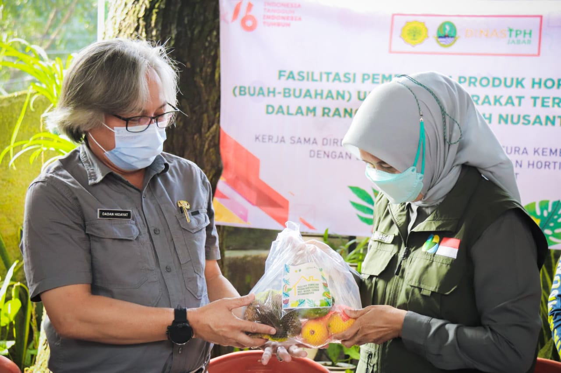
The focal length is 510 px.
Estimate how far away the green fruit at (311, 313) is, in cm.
153.2
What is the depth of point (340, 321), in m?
1.56
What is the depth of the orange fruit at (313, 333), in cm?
154.3
